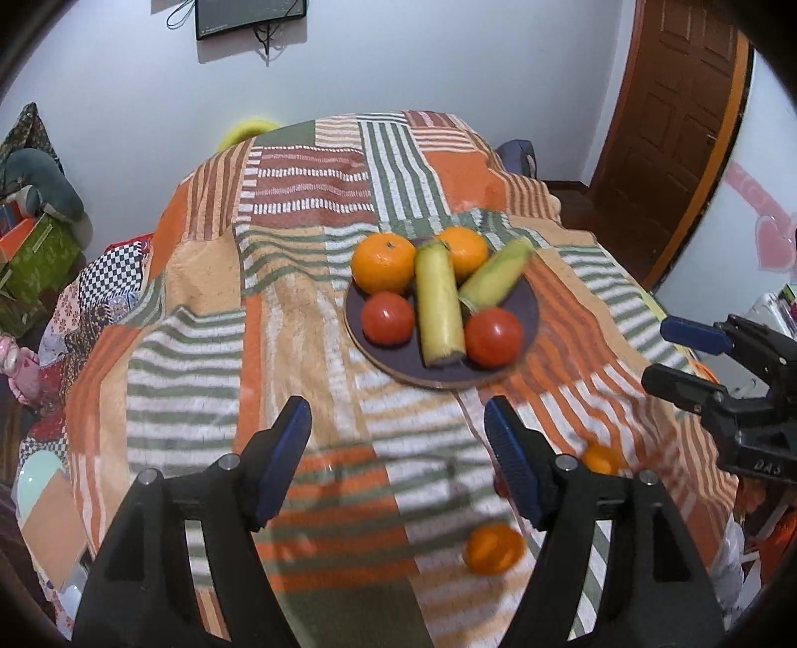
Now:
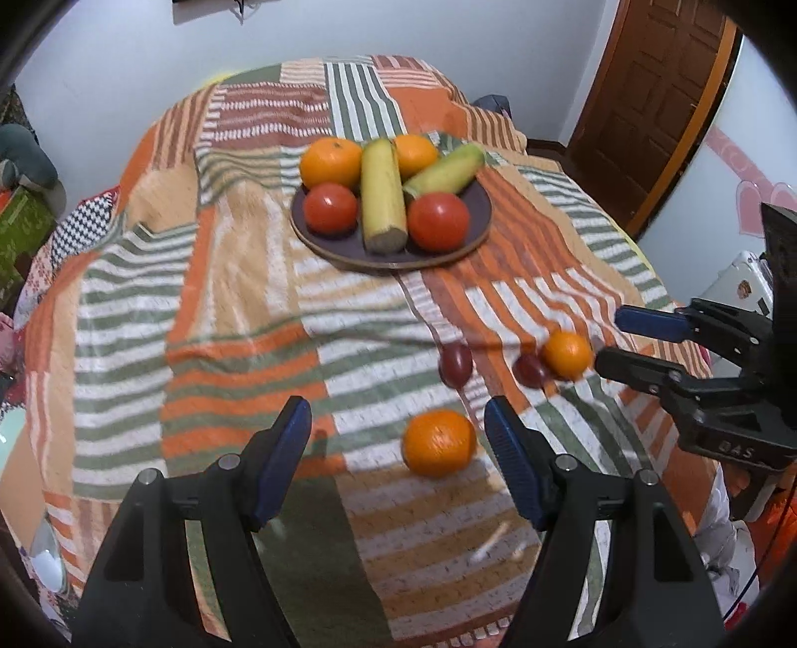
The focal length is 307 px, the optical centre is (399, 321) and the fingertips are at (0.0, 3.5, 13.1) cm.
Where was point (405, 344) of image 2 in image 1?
[465, 464]
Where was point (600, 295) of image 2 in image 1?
[632, 393]
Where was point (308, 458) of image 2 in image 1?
[386, 563]
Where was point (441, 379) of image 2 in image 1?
[495, 491]
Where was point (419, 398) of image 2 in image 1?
[476, 509]
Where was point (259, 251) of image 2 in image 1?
[316, 358]
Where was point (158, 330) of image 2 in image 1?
[219, 434]
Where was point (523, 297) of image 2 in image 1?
[566, 407]
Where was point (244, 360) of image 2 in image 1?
[314, 472]
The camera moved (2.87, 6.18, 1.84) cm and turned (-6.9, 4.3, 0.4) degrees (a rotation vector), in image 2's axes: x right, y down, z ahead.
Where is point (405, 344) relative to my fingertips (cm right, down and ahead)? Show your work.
Same point in image 1: (465, 464)
Lens distortion: too large to triangulate
Estimated depth ≈ 19.6 cm
Right of the camera = (x - centre x) × depth / focal length = (405 - 399) × 19.6 / 307 = 0.4 cm
Down from the camera = (y - centre y) × depth / focal length = (344 - 321) × 19.6 / 307 = 1.5 cm
Offset = (right, down, depth) - fingertips = (0.4, 1.5, 19.6) - (0.0, 3.5, 13.1) = (0.4, -2.0, 6.5) cm
Would the fingertips close on that exact spot? no
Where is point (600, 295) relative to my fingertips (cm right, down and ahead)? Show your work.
Same point in image 1: (632, 393)
Lens distortion: too large to triangulate
Estimated depth ≈ 22.6 cm
Right of the camera ≈ 17.6 cm
Down from the camera ≈ -2.3 cm
Offset = (right, down, depth) - fingertips = (17.6, -2.3, 22.6) - (0.0, 3.5, 13.1) = (17.6, -5.8, 9.5) cm
Would the fingertips close on that exact spot? no
